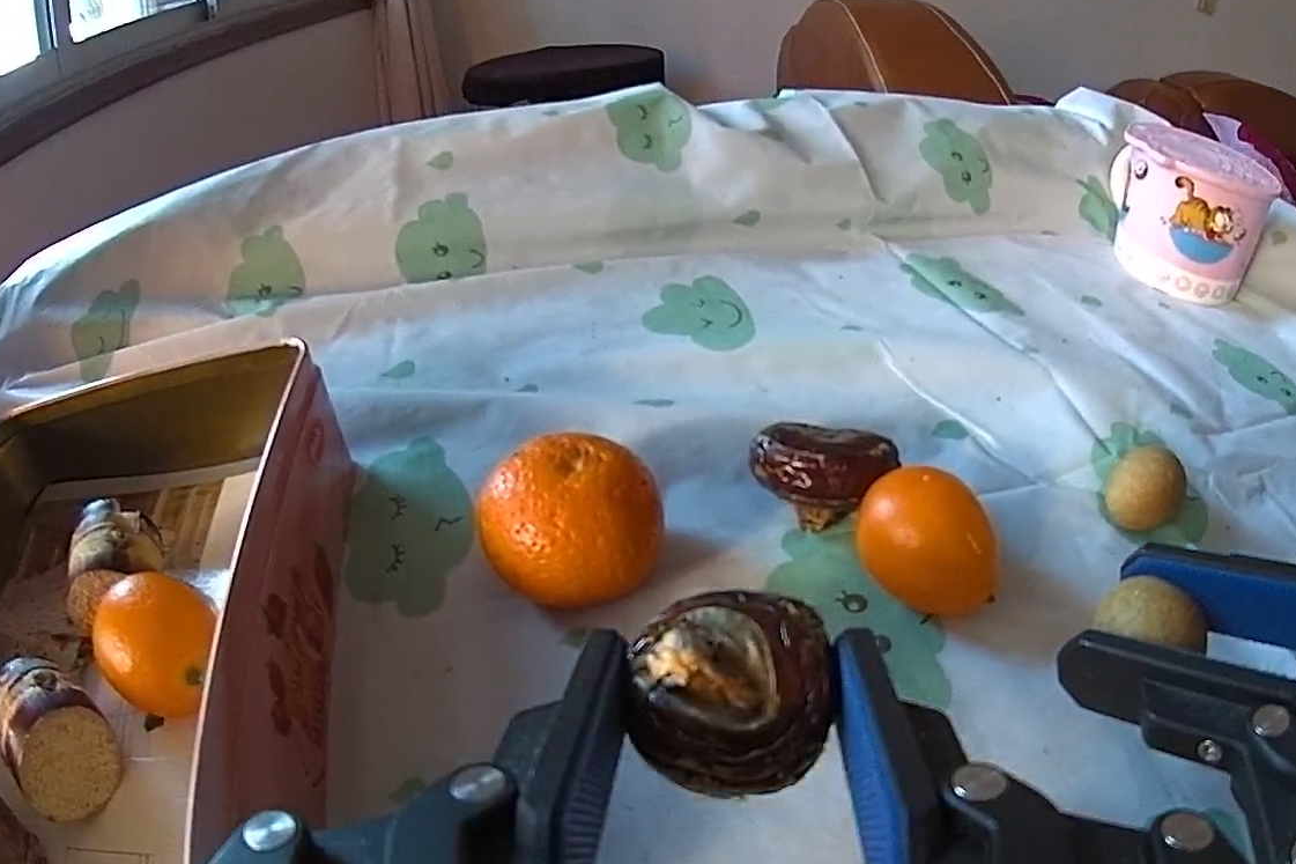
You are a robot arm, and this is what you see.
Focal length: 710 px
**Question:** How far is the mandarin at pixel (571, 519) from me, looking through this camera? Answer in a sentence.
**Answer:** From the viewpoint of this photo, the mandarin at pixel (571, 519) is 15.7 cm away.

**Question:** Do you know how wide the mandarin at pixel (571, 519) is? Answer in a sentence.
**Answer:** The mandarin at pixel (571, 519) has a width of 4.5 cm.

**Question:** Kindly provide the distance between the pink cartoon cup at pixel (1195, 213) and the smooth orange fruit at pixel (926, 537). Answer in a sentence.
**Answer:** The pink cartoon cup at pixel (1195, 213) and the smooth orange fruit at pixel (926, 537) are 29.6 cm apart.

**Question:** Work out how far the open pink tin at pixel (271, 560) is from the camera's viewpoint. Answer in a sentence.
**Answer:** The open pink tin at pixel (271, 560) appears at a camera distance of 13.2 cm.

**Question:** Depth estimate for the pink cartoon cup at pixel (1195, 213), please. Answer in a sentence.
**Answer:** The z-distance from the camera to the pink cartoon cup at pixel (1195, 213) is 30.5 cm.

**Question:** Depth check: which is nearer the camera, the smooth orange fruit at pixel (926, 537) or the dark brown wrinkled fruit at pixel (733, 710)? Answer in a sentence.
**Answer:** Between the dark brown wrinkled fruit at pixel (733, 710) and the smooth orange fruit at pixel (926, 537), the nearer to the camera turns out to be the dark brown wrinkled fruit.

